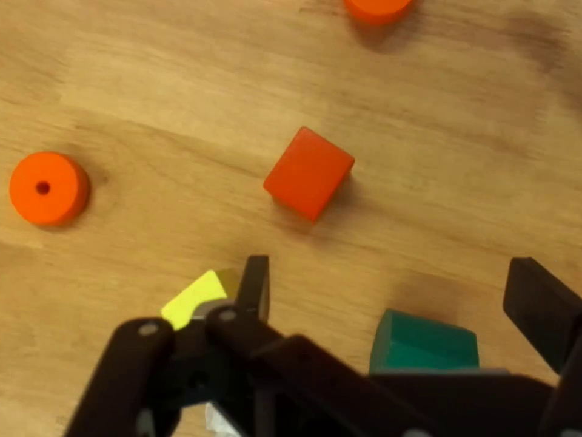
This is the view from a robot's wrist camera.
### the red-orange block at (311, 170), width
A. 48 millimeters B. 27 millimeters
B

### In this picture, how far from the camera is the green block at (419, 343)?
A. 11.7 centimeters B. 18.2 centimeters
B

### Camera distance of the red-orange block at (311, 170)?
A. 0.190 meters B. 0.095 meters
A

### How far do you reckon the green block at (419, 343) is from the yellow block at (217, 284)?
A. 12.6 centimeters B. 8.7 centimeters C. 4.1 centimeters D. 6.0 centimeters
B

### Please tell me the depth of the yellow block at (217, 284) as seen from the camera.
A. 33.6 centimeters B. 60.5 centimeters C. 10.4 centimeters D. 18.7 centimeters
D

